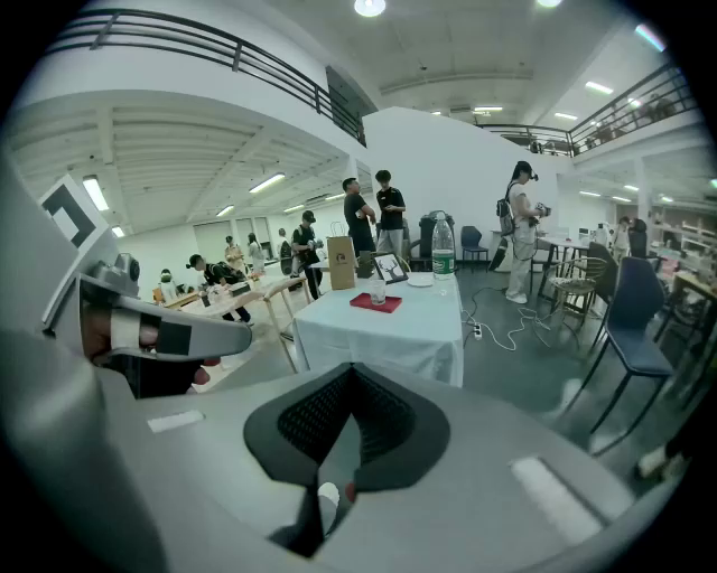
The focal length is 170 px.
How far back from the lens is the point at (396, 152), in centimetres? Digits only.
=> 292.3
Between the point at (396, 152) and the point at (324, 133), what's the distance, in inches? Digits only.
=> 63.6
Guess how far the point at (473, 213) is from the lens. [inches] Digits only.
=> 105.1
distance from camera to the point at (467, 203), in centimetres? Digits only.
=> 266.1
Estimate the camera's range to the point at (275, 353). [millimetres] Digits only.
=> 1669
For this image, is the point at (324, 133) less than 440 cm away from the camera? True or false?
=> true
